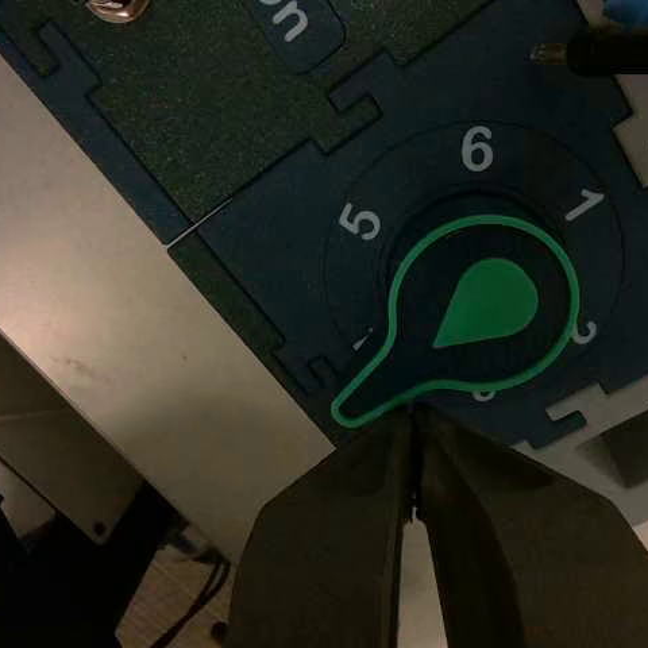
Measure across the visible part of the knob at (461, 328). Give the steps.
Real size: about 3.9 cm
Edges: (387, 297), (548, 364)
Apparent size = sqrt((548 - 387)^2 + (364 - 297)^2) = 174 px
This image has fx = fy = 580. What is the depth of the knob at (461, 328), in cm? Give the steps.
Distance = focal length * real size / apparent size = 580 * 3.9 / 174 = 13.0 cm
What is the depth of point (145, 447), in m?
0.282
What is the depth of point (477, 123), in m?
0.128
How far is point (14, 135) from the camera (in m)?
0.222
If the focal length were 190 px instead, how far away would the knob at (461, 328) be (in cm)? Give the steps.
Distance = focal length * real size / apparent size = 190 * 3.9 / 174 = 4.3 cm
